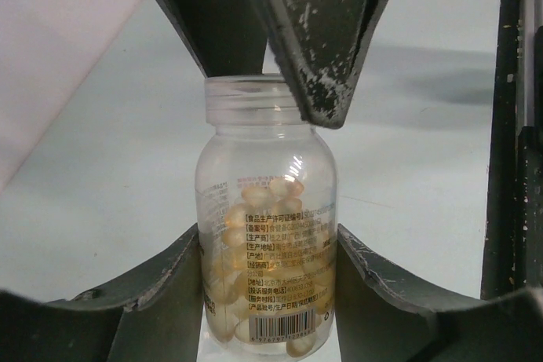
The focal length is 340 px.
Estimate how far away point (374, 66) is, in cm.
49.7
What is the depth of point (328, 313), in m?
0.118
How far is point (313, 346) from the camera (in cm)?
11.6
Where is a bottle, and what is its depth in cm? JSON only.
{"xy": [265, 172], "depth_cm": 10.1}
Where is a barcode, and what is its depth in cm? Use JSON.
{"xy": [275, 329], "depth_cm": 10.8}
